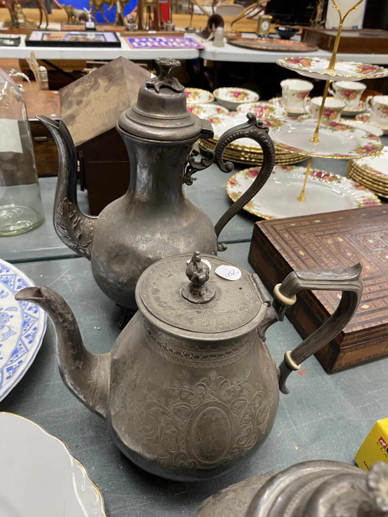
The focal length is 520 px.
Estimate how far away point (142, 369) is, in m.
0.431
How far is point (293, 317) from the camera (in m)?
0.607
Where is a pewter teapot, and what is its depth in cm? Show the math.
Position in the image: (194, 362)
Edge pixels: (85, 404), (359, 295)
Size in the image = sqrt((359 - 85)^2 + (404 - 295)^2) = 295 px
Real size: about 24.4 cm
Distance from the camera = focal length * real size / size in the image = 520 * 24.4 / 295 = 43.0 cm
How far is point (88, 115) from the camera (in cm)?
65.7
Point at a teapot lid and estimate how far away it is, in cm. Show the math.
Position in the image: (198, 297)
Edge pixels: (136, 286), (260, 306)
Size in the image = sqrt((260 - 136)^2 + (306 - 286)^2) = 126 px
Real size: about 10.3 cm
Distance from the camera = focal length * real size / size in the image = 520 * 10.3 / 126 = 42.5 cm
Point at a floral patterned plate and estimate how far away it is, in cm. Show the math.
Position in the image: (290, 189)
Edge pixels: (226, 188), (378, 198)
Size in the image = sqrt((378 - 226)^2 + (198 - 188)^2) = 152 px
Real size: about 23.7 cm
Distance from the camera = focal length * real size / size in the image = 520 * 23.7 / 152 = 81.1 cm
